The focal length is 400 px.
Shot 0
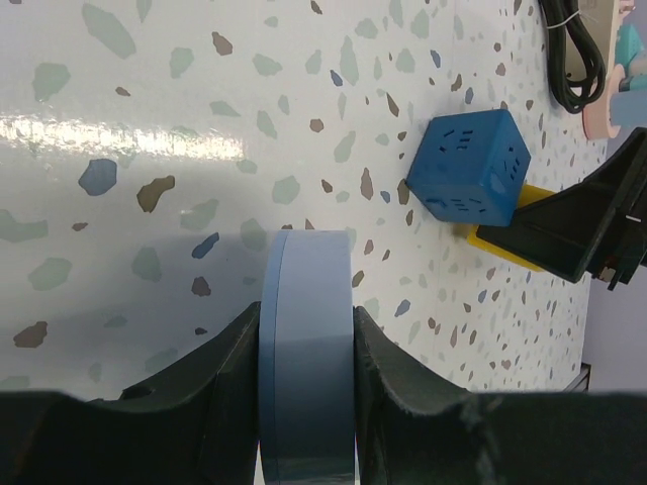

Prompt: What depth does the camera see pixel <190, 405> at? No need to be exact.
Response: 6 centimeters

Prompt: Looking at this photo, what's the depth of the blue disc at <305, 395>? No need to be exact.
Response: 11 centimeters

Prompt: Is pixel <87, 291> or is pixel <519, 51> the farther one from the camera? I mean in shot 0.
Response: pixel <519, 51>

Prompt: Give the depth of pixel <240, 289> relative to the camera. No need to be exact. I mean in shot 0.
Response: 20 centimeters

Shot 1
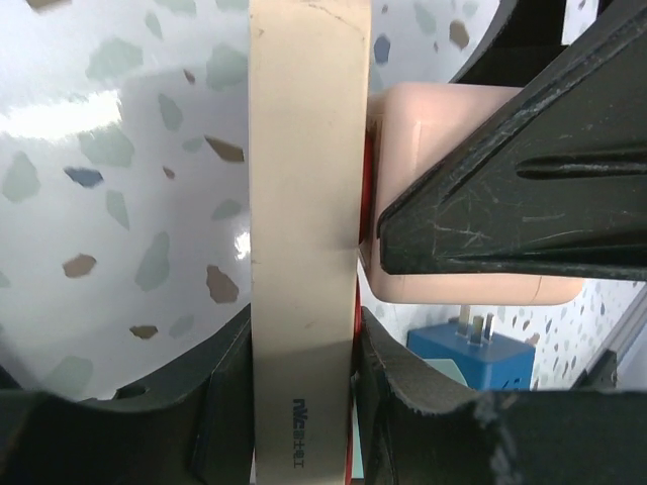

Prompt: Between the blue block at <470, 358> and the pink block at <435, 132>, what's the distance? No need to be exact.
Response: 17 centimeters

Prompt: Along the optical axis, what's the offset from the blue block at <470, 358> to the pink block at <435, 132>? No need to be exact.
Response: -14 centimeters

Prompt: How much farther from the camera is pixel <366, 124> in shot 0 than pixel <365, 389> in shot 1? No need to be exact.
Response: 15 centimeters

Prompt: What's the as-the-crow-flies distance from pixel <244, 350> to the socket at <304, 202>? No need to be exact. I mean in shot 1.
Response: 4 centimeters

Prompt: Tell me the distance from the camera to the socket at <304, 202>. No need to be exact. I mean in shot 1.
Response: 9 centimeters

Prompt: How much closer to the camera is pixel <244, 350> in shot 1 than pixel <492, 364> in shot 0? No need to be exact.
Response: 34 centimeters

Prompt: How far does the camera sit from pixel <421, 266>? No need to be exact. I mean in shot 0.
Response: 31 centimeters

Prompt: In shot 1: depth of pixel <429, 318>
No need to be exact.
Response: 27 centimeters

